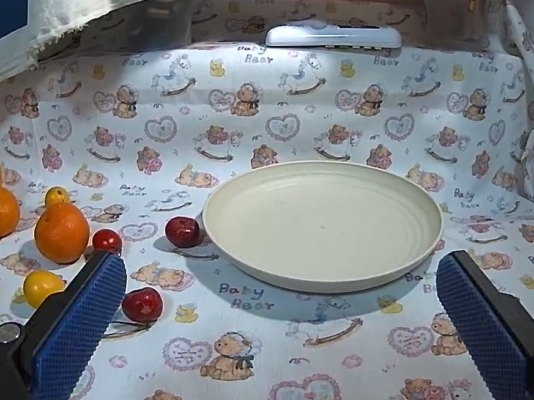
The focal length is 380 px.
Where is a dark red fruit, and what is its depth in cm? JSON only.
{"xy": [181, 229], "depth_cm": 28.4}
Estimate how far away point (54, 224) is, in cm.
24.7
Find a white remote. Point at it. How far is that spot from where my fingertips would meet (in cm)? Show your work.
Where the fingertips would meet: pixel (285, 247), depth ≈ 12.9 cm
White remote: pixel (304, 33), depth ≈ 37.0 cm
Ahead = object depth - fingertip depth = 37.0 - 12.9 = 24.1 cm
Right of the fingertips ≈ 2.2 cm
Down from the fingertips ≈ -14.9 cm
Distance = √(ahead² + right² + down²) = √(24.1² + 2.2² + (-14.9)²) = 28.4 cm
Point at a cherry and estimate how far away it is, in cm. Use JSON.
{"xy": [106, 240], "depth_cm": 26.5}
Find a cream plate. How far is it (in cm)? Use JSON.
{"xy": [304, 227], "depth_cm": 31.2}
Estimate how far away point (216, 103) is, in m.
0.384
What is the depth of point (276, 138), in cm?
41.0
